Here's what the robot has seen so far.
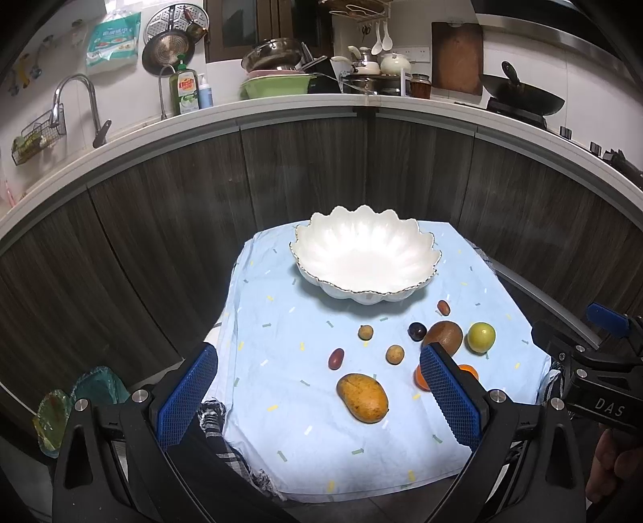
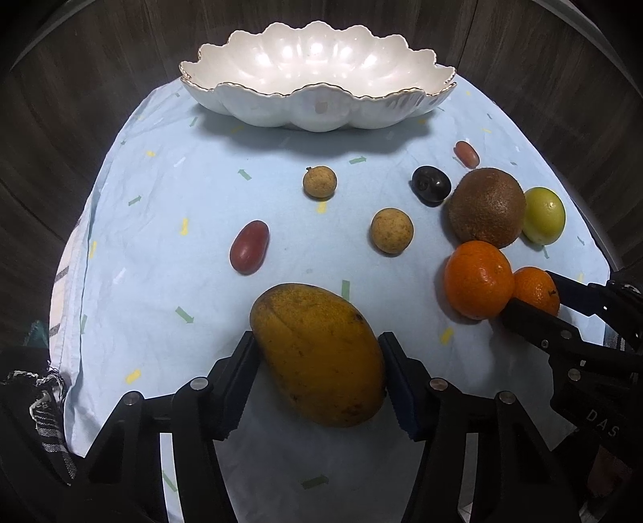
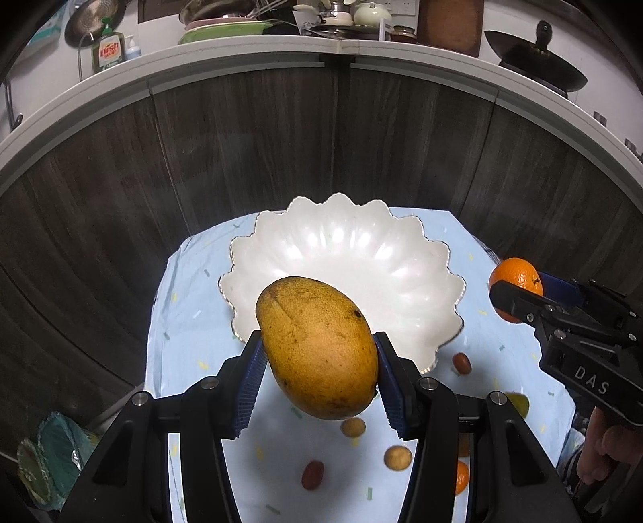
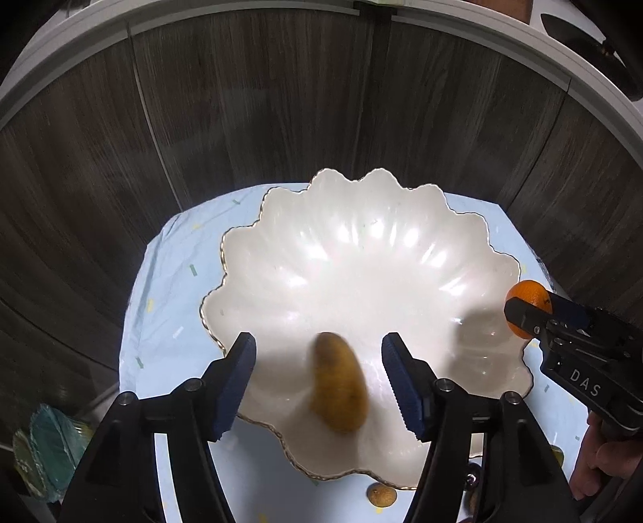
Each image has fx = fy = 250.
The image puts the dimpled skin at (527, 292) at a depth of 132 millimetres.
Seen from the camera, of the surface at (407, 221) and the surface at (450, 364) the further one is the surface at (407, 221).
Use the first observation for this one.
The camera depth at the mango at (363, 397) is 259 millimetres.
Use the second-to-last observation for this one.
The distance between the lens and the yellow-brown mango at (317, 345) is 90 millimetres.
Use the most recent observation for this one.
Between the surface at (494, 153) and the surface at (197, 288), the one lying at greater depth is the surface at (494, 153).
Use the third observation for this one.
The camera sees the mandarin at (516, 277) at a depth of 121 millimetres.
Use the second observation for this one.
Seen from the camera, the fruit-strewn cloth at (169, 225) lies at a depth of 152 millimetres.
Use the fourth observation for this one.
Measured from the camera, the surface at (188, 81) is 220 millimetres away.
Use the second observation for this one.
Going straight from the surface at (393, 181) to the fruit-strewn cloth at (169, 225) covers 169 millimetres.
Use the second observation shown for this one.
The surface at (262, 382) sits 114 millimetres from the camera.
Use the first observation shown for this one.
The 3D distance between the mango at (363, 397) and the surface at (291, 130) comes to 638 millimetres.
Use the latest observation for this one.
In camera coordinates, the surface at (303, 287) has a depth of 236 millimetres.
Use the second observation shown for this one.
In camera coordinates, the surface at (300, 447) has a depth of 101 millimetres.
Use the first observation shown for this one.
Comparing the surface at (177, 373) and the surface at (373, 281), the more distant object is the surface at (373, 281).
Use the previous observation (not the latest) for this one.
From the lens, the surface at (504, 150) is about 321 millimetres away.
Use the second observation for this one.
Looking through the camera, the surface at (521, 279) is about 112 millimetres away.
